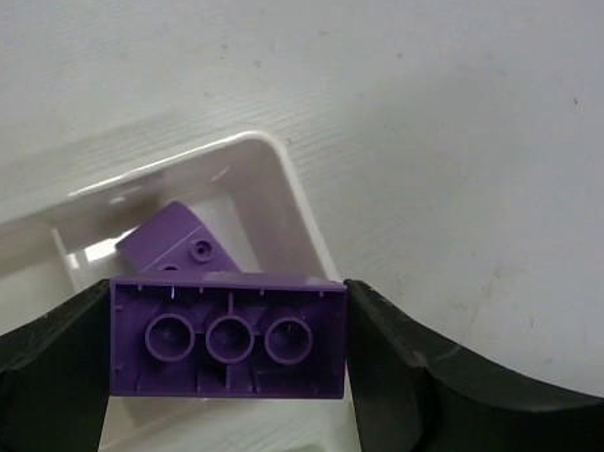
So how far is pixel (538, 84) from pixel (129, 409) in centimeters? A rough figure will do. ~30 cm
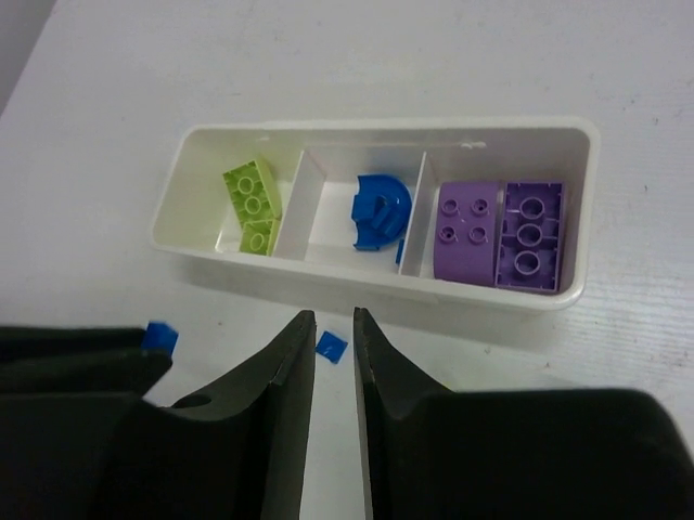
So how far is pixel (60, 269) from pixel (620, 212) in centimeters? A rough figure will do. ~48 cm
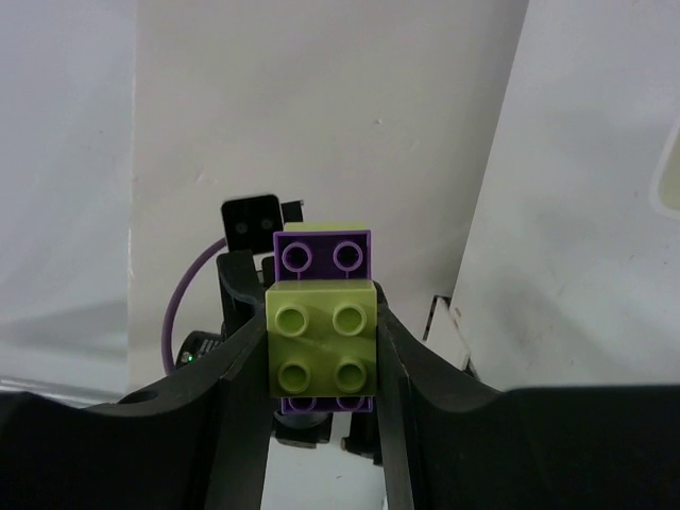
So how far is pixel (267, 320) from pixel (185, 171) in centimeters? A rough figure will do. ~65 cm
